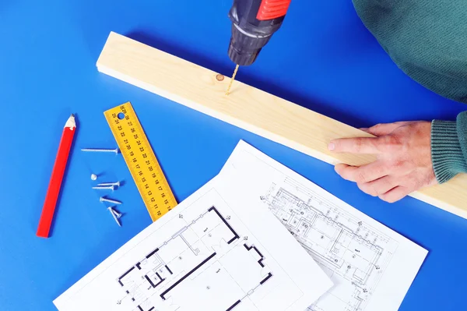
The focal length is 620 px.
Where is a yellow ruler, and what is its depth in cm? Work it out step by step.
Location: (141, 160)
Edge pixels: (116, 107), (164, 213)
Span in the image = √((164 - 116)² + (213 - 107)²) = 116 px
True span ≈ 16.0 cm
Depth = focal length × true span / span in the image = 620 × 16.0 / 116 = 85.5 cm
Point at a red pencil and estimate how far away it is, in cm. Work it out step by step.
Location: (56, 178)
Edge pixels: (40, 236), (71, 114)
Span in the image = √((71 - 40)² + (236 - 114)²) = 126 px
True span ≈ 16.8 cm
Depth = focal length × true span / span in the image = 620 × 16.8 / 126 = 82.7 cm
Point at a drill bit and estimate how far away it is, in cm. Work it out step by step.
Location: (232, 79)
Edge pixels: (226, 94), (237, 65)
Span in the image = √((237 - 226)² + (94 - 65)²) = 31 px
True span ≈ 4.3 cm
Depth = focal length × true span / span in the image = 620 × 4.3 / 31 = 86.0 cm
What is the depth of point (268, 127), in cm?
86.6
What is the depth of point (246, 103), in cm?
87.0
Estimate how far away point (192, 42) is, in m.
0.902
